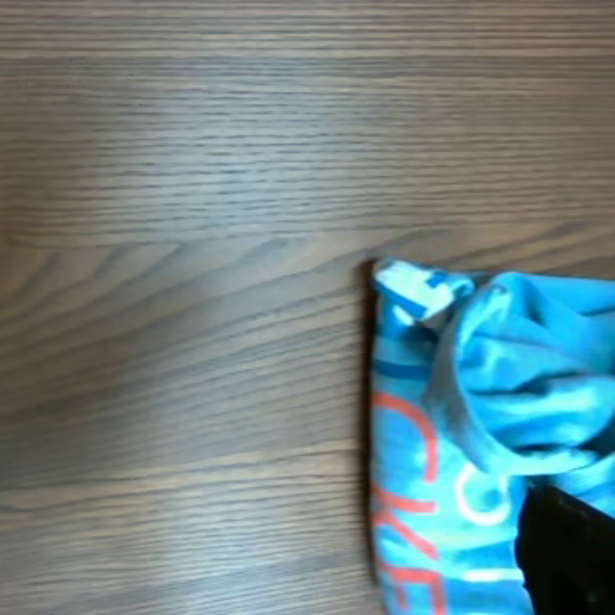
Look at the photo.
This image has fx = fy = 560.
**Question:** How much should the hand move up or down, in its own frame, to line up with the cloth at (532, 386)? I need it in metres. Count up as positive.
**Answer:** -0.086

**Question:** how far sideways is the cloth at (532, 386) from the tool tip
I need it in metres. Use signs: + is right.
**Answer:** 0.138

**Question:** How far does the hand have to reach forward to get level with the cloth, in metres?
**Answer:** 0.162

